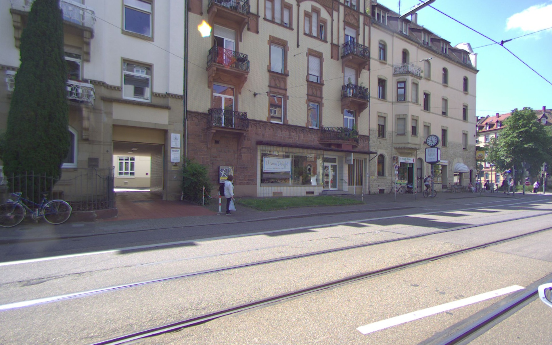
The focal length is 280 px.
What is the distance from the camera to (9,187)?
8.62 metres

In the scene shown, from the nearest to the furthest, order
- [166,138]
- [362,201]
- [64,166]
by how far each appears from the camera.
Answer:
1. [64,166]
2. [166,138]
3. [362,201]

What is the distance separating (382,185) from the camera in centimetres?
2675

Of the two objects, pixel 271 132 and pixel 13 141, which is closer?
pixel 13 141

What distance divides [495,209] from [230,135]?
50.4ft

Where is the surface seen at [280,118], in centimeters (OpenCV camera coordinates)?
(15, -397, 2069)

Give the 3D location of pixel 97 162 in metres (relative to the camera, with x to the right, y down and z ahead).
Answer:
(-8.95, -0.60, 14.00)

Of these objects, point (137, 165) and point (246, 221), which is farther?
point (137, 165)

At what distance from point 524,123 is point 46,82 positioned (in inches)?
2379

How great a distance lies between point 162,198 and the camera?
16.0 metres

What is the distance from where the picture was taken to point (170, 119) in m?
16.0

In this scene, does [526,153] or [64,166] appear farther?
[526,153]

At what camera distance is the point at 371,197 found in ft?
67.9

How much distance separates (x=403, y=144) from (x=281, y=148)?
13.6 meters

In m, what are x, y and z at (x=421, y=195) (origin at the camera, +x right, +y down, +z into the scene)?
(11.88, 1.69, 23.44)

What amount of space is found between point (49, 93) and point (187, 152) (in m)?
8.11

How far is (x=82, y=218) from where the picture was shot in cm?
897

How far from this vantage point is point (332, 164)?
2462 cm

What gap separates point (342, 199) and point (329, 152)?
7504 mm

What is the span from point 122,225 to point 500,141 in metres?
58.8

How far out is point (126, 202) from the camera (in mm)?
13426

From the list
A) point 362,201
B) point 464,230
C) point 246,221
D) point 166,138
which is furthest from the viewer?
point 362,201

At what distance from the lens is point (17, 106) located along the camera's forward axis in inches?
334
